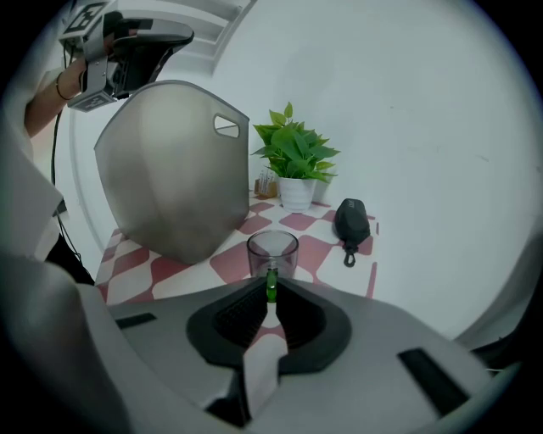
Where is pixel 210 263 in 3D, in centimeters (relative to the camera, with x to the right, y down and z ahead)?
(-9.4, 7.4, 17.4)

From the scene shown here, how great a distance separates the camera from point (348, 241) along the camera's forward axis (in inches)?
8.12

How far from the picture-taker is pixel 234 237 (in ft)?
0.780

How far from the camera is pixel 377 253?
7.32 inches

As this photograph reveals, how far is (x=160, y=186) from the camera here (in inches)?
4.12

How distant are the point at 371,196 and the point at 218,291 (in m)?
0.398

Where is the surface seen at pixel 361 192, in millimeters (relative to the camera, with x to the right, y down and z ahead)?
(250, -61, 320)

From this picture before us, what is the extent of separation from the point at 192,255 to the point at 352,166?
414 mm

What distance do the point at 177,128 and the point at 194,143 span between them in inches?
1.02

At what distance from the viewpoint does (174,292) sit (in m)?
0.121

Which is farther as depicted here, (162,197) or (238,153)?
(238,153)

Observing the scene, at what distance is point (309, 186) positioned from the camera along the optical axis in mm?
304

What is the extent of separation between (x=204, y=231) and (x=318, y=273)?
0.549 feet

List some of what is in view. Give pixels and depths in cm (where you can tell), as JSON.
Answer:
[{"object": "basket", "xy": [174, 183], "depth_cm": 11.3}, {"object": "leafy potted plant", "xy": [293, 153], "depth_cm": 26.0}, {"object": "black zip case", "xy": [350, 222], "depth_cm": 20.6}, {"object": "clear cup", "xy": [272, 253]}]

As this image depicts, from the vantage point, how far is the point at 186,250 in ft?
0.486

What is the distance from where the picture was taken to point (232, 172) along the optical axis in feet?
0.700

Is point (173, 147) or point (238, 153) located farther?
point (238, 153)

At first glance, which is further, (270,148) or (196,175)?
(270,148)
